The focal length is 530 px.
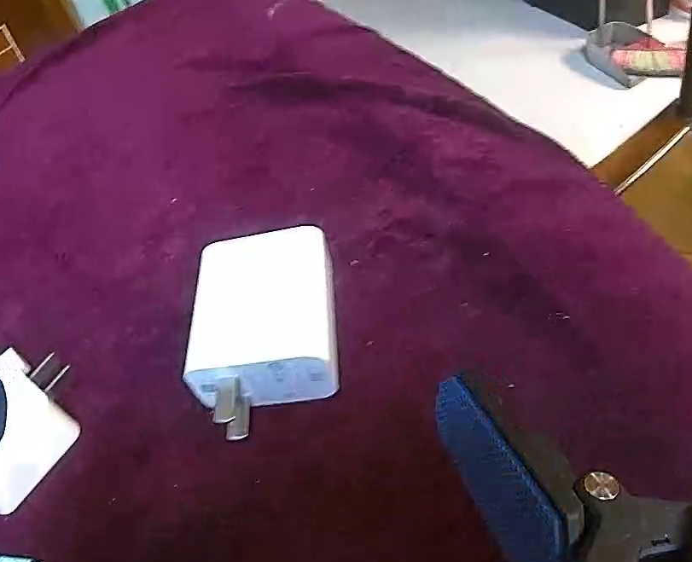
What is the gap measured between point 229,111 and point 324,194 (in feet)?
0.364

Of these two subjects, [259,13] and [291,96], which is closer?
[291,96]

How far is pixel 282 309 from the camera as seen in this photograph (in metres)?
0.167

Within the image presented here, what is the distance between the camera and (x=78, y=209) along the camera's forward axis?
0.893ft

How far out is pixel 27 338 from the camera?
0.694 ft

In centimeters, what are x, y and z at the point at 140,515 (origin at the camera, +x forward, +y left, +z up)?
(15.2, 6.3, -8.0)

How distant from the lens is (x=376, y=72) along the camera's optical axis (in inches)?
11.35

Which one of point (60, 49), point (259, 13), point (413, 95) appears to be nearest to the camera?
point (413, 95)

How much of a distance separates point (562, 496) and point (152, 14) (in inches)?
22.07

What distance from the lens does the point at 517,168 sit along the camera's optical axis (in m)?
0.214

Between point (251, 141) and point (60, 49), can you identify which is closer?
point (251, 141)

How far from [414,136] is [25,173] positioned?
27.0 cm

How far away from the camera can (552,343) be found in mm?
166

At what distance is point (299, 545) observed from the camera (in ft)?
0.462

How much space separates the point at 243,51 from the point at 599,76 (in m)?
1.528

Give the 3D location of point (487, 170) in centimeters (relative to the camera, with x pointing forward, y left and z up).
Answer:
(21.6, -6.2, 4.5)

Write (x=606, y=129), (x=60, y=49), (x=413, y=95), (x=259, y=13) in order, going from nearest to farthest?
(x=413, y=95) < (x=259, y=13) < (x=60, y=49) < (x=606, y=129)

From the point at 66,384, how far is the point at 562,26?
204.2 centimetres

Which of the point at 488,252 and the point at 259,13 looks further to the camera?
the point at 259,13

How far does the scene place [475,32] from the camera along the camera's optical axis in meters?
1.788

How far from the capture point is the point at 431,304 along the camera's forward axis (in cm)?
18.8

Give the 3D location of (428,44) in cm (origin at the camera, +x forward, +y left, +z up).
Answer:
(178.5, -33.9, 84.7)

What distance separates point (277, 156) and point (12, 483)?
198 mm
